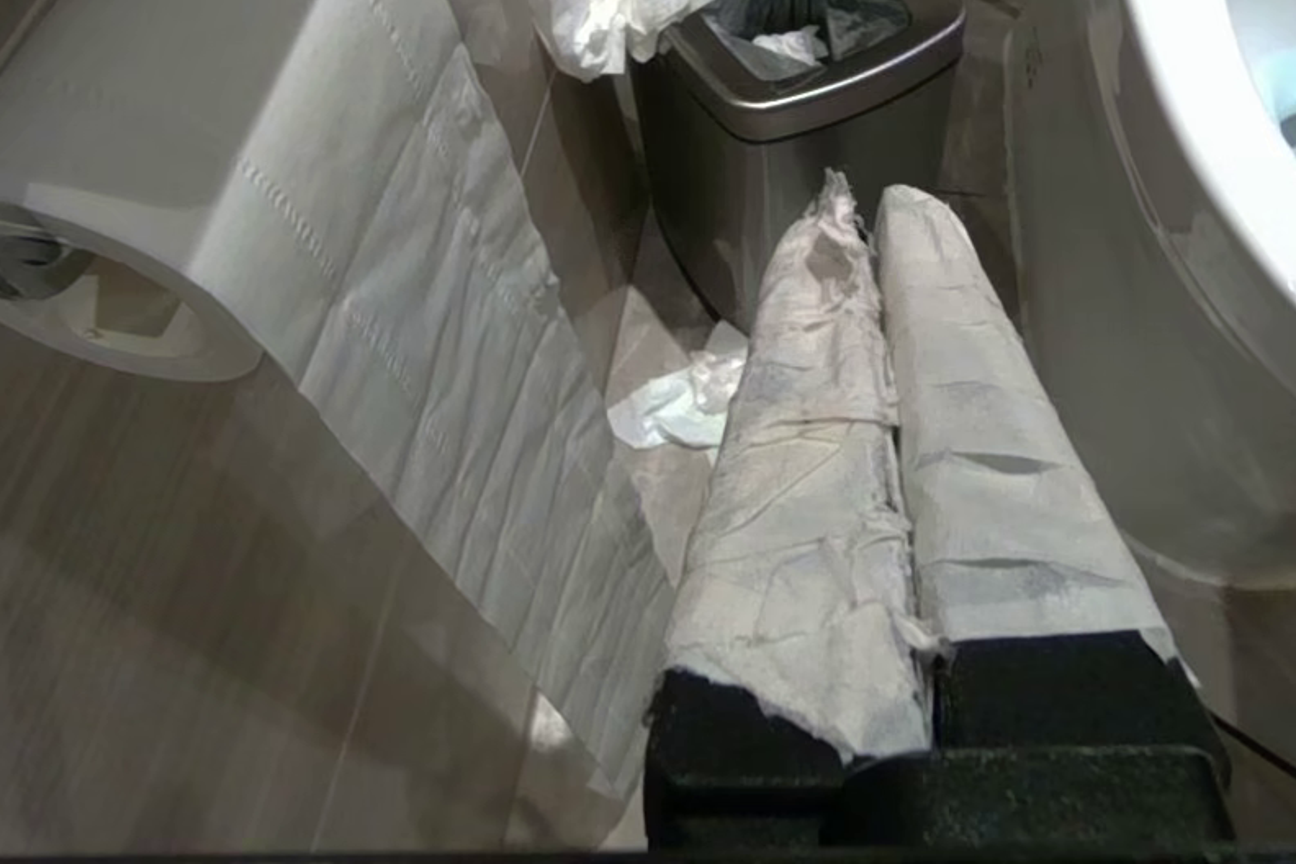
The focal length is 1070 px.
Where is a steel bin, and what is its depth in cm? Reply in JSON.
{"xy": [781, 130], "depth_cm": 63.5}
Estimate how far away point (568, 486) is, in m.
0.41
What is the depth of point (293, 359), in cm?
20.8
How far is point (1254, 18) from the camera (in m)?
0.64
